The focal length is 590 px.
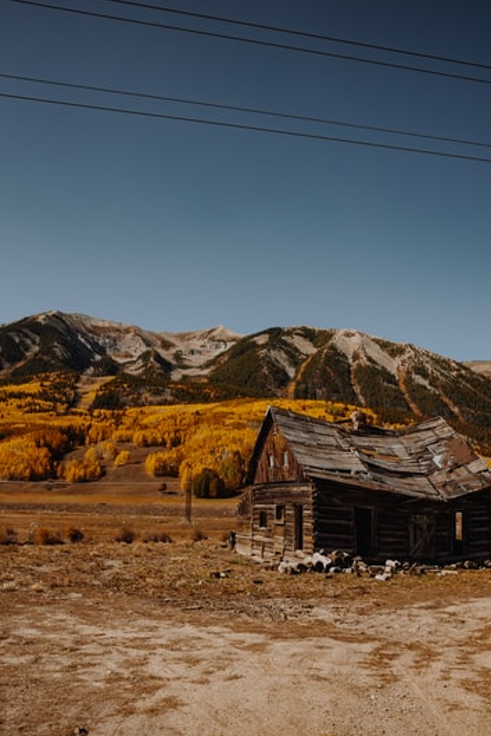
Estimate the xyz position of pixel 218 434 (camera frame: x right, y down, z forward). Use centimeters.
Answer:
(-361, 909, 7921)

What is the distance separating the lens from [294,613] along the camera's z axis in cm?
1577

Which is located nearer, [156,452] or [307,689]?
[307,689]

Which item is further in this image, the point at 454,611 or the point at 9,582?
the point at 9,582

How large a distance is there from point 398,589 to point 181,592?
7.59 meters

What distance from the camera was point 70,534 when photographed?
33368 millimetres

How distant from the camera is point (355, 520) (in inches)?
1064

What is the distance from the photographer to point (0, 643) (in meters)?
11.7

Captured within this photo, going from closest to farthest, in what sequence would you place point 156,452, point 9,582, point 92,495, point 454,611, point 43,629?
point 43,629, point 454,611, point 9,582, point 92,495, point 156,452

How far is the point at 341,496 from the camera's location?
1008 inches

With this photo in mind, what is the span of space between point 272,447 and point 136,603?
13.9 meters

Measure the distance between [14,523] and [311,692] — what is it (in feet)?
121

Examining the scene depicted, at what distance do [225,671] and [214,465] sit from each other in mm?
57705

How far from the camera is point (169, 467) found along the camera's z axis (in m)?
70.3

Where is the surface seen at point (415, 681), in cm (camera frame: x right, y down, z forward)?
(275, 509, 944)

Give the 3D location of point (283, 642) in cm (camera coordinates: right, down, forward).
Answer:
(80, 575, 1223)

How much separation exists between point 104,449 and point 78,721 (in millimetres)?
73800

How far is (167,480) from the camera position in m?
67.7

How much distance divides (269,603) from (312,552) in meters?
7.95

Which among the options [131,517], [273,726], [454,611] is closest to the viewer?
[273,726]

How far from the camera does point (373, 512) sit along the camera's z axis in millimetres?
25882

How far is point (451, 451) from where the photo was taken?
30103mm
